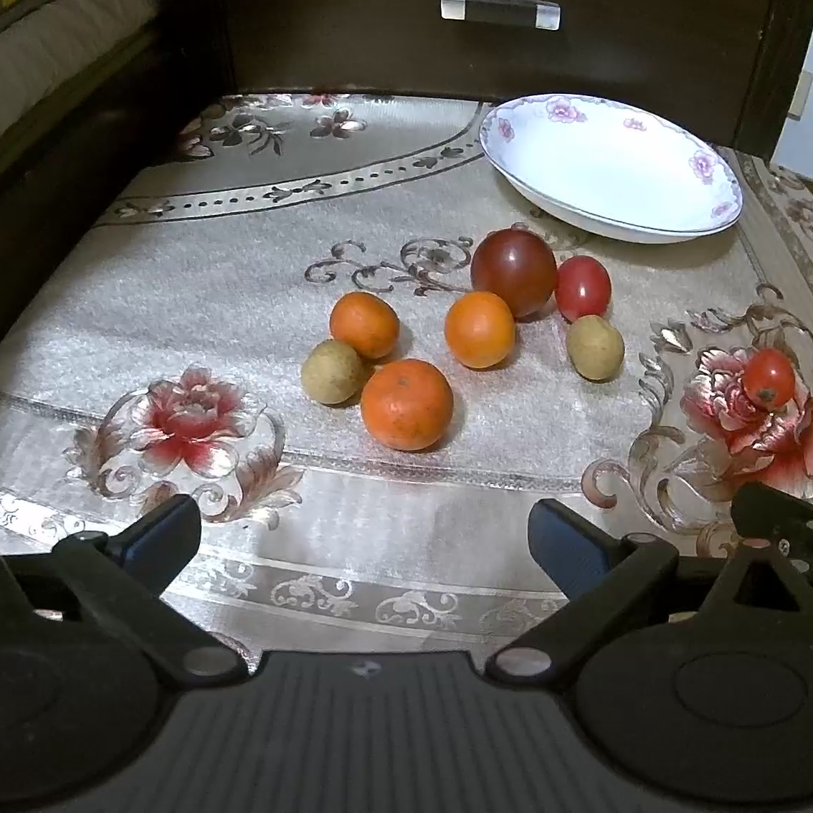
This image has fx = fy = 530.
Pushing the metal handle to the orange at (406, 400) moves it, in depth from the camera, closer
the depth move for the orange at (406, 400) to reach the white plate at (605, 167), relative to the camera, is farther
If the robot picked up the white plate at (605, 167), it would carry it to the metal handle by moving it to the left in the frame.
For the metal handle at (458, 5) to end up where the tan fruit at (593, 342) is, the camera-frame move is 1.2 inches right, 10.2 inches down and 4.1 inches back.
If the orange at (406, 400) were picked up and set down at the tan fruit at (593, 342), it would have traveled across the image to the right.
